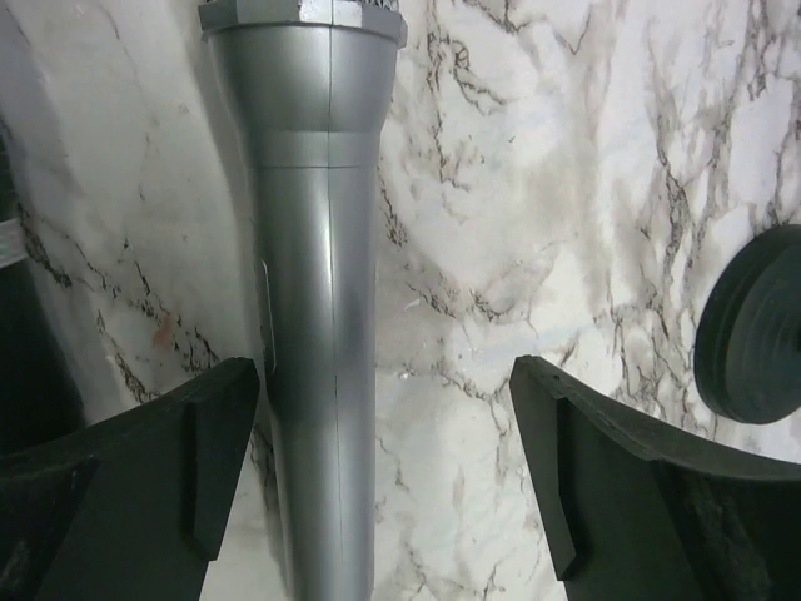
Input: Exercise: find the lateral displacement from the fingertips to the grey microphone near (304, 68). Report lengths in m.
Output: Left by 0.015 metres.
